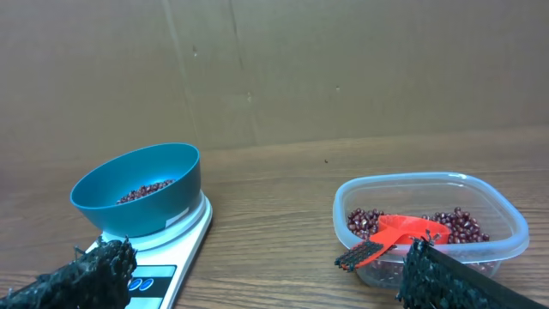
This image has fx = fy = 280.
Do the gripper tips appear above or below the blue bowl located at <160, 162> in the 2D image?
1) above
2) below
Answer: 2) below
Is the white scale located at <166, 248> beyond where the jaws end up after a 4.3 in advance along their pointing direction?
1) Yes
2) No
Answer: 1) Yes
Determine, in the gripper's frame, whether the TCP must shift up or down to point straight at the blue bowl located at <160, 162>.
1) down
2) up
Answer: 1) down
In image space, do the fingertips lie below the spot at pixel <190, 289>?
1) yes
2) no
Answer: 2) no
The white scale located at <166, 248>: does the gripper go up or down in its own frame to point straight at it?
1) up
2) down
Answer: 2) down
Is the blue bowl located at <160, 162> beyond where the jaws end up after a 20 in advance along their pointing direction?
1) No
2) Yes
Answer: 1) No
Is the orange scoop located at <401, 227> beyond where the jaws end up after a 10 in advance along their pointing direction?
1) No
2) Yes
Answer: 1) No
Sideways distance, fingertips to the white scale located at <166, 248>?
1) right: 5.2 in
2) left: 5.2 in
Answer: 2) left: 5.2 in
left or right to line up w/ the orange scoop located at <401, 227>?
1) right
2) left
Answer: 1) right
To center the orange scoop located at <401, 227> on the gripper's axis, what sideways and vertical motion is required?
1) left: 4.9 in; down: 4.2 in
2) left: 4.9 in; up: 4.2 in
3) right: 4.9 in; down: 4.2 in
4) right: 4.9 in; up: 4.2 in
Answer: 3) right: 4.9 in; down: 4.2 in
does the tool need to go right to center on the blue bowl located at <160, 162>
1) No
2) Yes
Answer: 1) No
